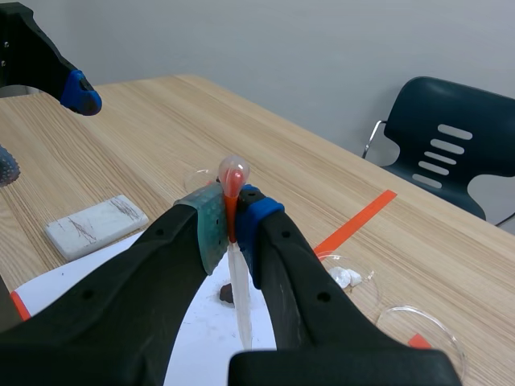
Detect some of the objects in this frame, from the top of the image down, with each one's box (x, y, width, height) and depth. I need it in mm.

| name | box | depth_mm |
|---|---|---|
| dark plastic chair | [363, 77, 152, 143] | 1092 |
| clear petri dish | [183, 169, 34, 25] | 502 |
| white chunk | [45, 195, 103, 66] | 363 |
| white sheet of paper | [16, 233, 259, 153] | 303 |
| clear petri dish | [317, 253, 64, 68] | 373 |
| white chunk | [328, 267, 23, 22] | 376 |
| white chunk | [347, 269, 15, 18] | 380 |
| dark stone | [219, 283, 14, 21] | 334 |
| clear petri dish | [376, 306, 92, 75] | 350 |

